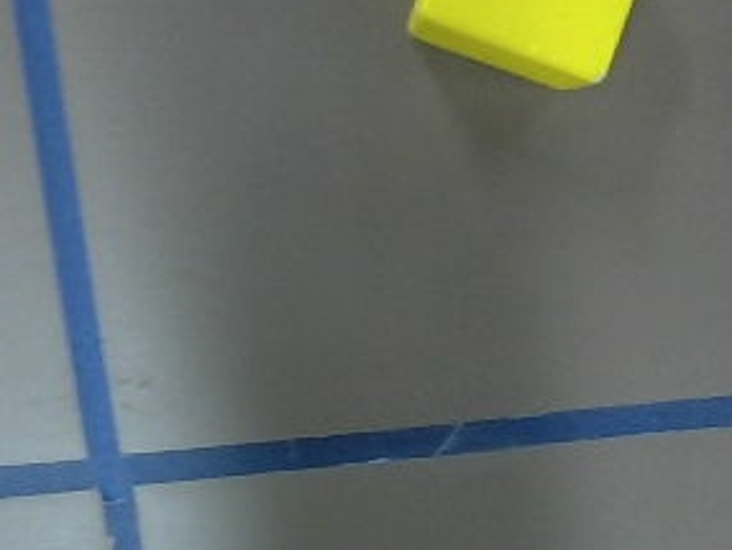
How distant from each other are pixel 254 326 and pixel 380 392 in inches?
1.68

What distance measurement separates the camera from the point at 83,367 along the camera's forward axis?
356 mm

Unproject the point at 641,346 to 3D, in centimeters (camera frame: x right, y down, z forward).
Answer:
(8.4, 2.2, 36.1)

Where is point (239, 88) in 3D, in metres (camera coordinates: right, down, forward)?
(-0.036, -0.053, 0.349)

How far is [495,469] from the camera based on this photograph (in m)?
0.364

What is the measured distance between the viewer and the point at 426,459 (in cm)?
36.3

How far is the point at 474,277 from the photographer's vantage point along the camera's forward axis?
0.357 metres

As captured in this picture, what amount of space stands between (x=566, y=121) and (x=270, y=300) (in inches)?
4.02

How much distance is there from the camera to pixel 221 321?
356 mm

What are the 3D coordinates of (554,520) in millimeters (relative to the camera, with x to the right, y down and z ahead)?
(59, 77, 366)

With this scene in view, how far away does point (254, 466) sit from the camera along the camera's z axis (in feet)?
1.185

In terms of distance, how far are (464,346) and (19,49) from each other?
0.501 ft

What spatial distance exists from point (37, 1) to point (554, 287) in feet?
0.553

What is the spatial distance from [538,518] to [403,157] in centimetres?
11.9

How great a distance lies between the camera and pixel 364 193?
1.158 ft

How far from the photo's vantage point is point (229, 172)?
351 mm

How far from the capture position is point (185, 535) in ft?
1.190
